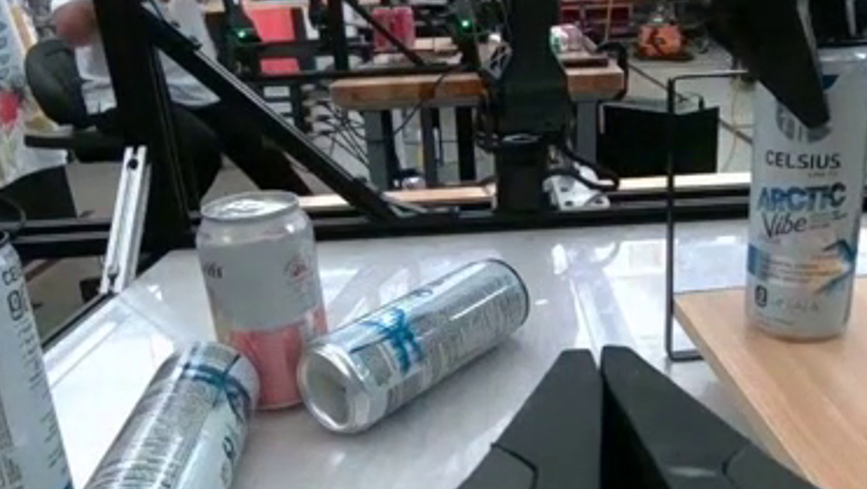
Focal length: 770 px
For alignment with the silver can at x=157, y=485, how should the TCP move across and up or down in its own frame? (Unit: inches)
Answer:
6.3in left; 5.3in down
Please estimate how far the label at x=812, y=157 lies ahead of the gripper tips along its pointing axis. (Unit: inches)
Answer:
Approximately 10.7in
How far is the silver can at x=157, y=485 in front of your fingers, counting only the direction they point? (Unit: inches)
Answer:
Approximately 6.4in
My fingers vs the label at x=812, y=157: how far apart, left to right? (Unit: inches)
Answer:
5.1in right
